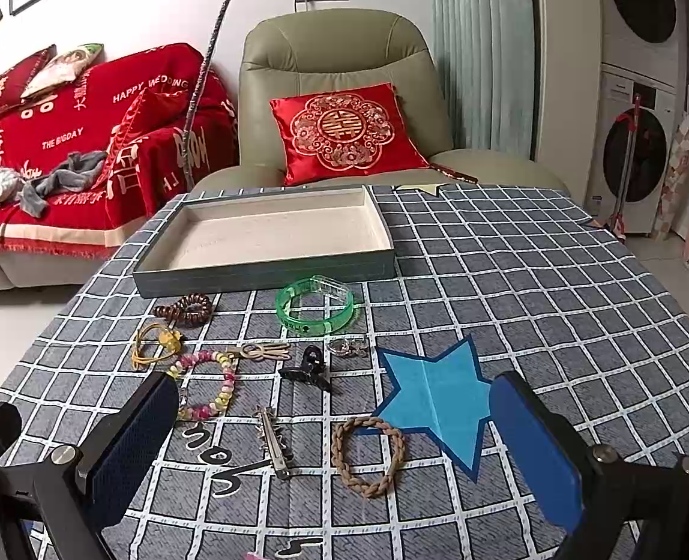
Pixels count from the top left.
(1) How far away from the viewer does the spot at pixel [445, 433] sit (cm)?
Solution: 23.4cm
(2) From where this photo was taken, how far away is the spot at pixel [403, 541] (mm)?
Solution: 171mm
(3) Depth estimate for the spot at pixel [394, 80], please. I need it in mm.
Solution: 1188mm
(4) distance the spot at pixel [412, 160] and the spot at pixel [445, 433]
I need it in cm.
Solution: 92.0cm
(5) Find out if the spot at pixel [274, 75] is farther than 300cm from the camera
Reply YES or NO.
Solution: NO
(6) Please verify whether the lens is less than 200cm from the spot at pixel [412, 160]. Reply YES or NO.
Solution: YES
